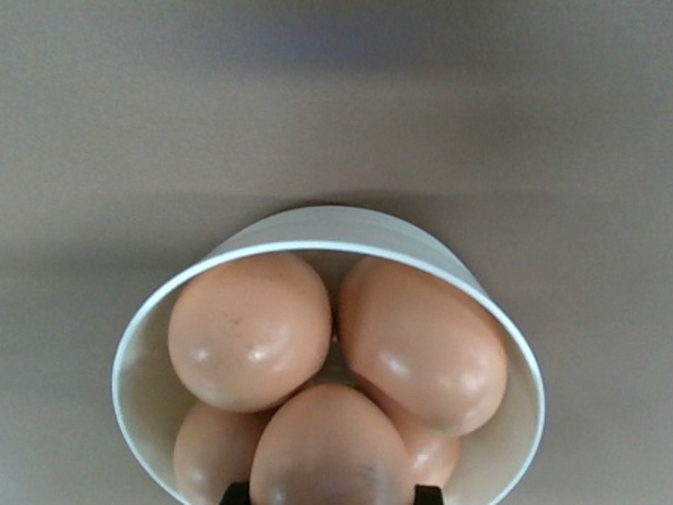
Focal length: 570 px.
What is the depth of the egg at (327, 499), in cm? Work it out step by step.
True size ≈ 4.0 cm
Edges: (251, 499), (412, 499)
Size in pixels = 412 - 251 = 161 px
Depth = focal length * true size / size in pixels = 570 * 4.0 / 161 = 14.2 cm
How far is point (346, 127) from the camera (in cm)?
16.0
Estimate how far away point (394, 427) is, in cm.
16.0
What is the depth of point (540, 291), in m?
0.190
